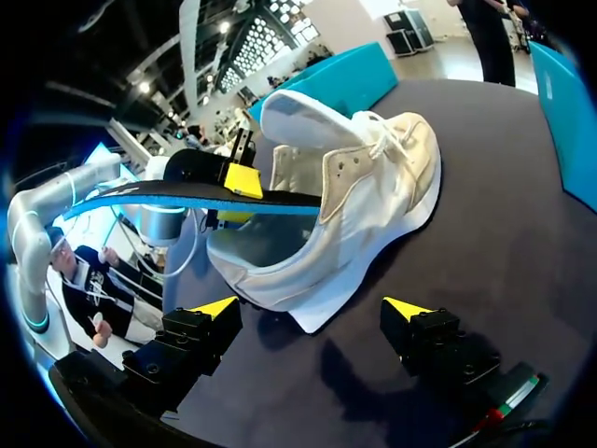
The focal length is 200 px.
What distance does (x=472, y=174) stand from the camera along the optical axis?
16.6cm

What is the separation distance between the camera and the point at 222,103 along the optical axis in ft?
17.756

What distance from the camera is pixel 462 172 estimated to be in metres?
0.176

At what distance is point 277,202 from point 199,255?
429mm

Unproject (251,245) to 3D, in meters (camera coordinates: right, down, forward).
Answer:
(-0.048, 0.013, 0.150)

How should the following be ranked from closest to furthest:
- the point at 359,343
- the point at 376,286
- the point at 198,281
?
1. the point at 359,343
2. the point at 376,286
3. the point at 198,281

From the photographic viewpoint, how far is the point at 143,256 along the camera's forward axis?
2633 millimetres

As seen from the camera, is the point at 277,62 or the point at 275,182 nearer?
the point at 275,182

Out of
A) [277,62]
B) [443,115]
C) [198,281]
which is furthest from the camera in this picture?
[277,62]

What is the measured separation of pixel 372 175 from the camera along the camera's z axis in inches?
5.43

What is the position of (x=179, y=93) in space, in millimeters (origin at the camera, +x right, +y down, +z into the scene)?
(-4677, -4807, 4500)

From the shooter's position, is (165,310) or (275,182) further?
(165,310)

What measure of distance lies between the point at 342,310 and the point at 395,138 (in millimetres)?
168

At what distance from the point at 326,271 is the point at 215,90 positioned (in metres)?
7.772

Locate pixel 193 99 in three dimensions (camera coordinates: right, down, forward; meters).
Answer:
(-4.186, -4.614, 4.882)

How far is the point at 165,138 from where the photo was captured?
194.56 inches

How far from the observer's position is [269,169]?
479mm

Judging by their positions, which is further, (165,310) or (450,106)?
(165,310)

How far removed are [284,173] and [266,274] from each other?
94 millimetres

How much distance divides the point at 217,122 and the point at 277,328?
7.529 meters

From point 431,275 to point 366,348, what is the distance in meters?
0.085

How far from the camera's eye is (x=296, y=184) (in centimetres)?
17.4

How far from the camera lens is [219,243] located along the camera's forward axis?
0.136 meters
